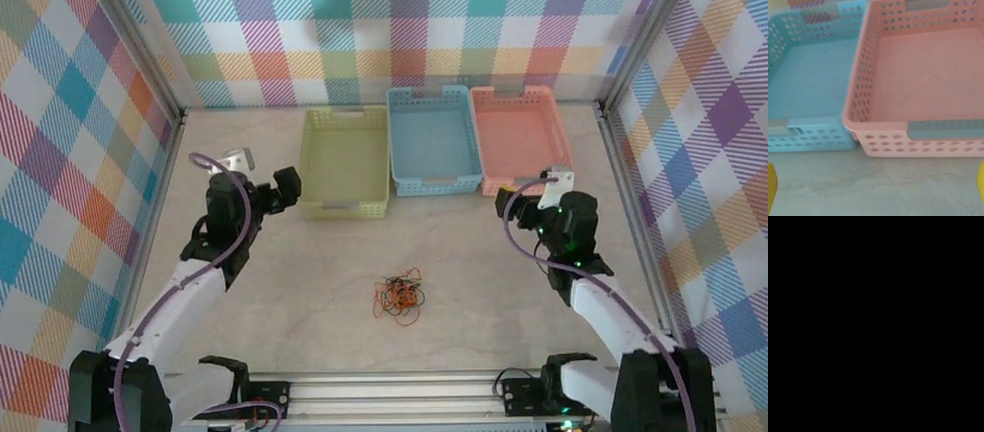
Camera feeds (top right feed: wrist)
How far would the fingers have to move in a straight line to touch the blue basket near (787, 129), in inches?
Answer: 7 in
